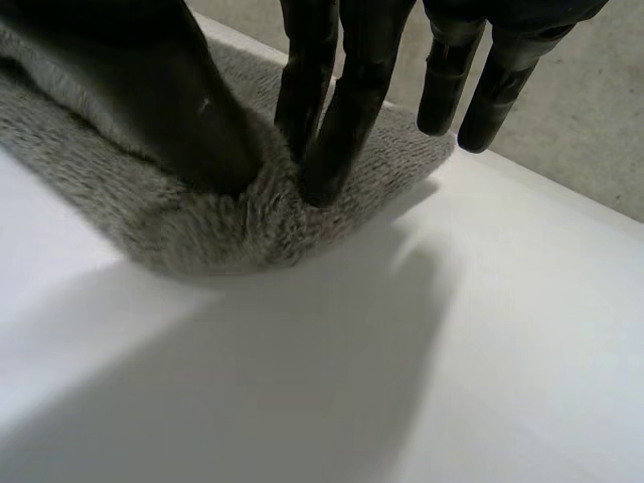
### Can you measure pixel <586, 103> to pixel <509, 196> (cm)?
21.7 centimeters

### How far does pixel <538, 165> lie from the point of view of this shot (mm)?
575 millimeters

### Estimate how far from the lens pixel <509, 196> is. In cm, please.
44.1 centimeters

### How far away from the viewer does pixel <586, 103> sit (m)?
0.527 meters

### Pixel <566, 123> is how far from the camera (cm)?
54.4 centimeters

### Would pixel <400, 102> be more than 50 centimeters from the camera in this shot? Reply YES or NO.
YES

